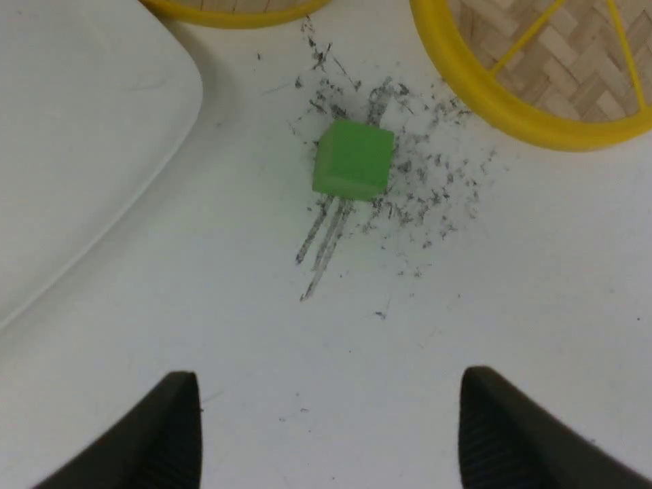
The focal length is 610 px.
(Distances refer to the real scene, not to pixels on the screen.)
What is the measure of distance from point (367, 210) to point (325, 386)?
0.108m

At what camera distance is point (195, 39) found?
363 mm

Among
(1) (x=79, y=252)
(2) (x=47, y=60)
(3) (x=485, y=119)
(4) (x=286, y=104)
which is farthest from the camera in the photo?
(3) (x=485, y=119)

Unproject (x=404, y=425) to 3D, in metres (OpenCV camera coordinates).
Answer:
(0.045, 0.105, 0.356)

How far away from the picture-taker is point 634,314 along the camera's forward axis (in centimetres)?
41.5

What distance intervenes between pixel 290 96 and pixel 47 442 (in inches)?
9.18

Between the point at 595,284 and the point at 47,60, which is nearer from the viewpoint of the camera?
the point at 47,60

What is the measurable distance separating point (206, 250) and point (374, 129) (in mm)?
116

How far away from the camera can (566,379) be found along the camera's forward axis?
1.286 feet

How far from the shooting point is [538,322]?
1.293 ft

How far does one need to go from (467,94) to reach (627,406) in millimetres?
224

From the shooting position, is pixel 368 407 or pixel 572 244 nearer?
pixel 368 407

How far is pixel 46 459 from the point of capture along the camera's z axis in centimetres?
29.8

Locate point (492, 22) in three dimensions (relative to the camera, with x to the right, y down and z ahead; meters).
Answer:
(0.104, -0.139, 0.396)

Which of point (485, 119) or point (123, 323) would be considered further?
point (485, 119)

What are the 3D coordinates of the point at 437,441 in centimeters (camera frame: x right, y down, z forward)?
(6.5, 11.5, 36.0)

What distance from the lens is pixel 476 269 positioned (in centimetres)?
38.9

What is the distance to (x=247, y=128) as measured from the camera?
362 mm

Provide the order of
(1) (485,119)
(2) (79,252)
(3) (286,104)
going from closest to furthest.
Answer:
(2) (79,252) < (3) (286,104) < (1) (485,119)

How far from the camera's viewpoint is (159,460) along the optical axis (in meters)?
0.090

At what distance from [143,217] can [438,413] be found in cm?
20.4

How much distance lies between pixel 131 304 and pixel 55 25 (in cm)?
15.8

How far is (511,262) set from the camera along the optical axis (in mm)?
396
